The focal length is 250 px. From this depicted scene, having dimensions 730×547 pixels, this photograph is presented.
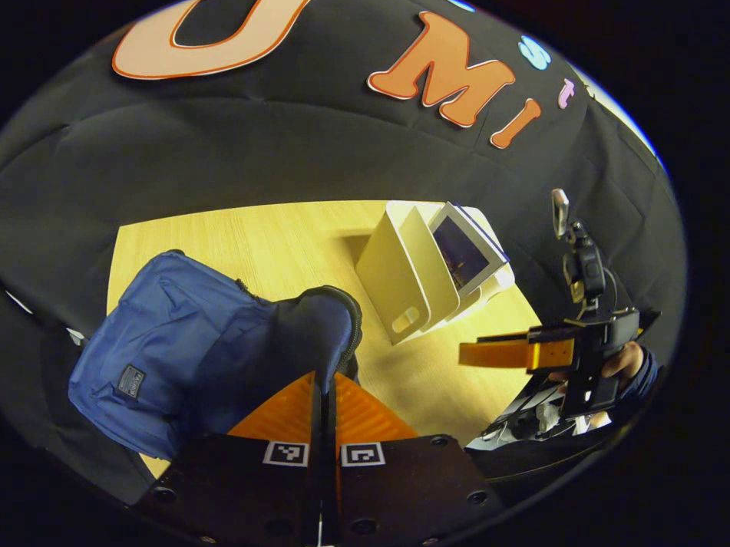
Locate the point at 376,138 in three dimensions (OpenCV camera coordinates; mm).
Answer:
(42, -352, 491)

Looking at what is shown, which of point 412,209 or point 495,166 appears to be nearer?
point 412,209

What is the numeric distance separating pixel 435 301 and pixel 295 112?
49.2cm

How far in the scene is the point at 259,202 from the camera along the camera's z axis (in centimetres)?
55.2

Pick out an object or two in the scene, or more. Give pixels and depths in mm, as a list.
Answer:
- wooden table (288, 234): 554 mm
- white bookshelf (403, 281): 433 mm

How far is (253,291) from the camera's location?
1.411 ft

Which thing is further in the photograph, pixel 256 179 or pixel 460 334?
pixel 460 334

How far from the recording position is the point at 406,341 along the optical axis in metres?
0.503

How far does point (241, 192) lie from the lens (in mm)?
490

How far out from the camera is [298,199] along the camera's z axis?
0.611 m

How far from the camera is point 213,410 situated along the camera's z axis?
20.7 cm

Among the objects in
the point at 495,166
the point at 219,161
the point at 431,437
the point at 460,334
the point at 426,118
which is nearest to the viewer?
the point at 431,437

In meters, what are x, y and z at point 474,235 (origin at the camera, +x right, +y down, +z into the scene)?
(0.204, -0.078, 0.416)

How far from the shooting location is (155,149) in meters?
0.262

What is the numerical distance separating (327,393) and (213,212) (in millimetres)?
579

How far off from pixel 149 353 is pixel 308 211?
1.773ft

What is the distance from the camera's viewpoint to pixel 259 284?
0.446 meters

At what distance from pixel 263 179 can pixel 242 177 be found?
0.050 meters
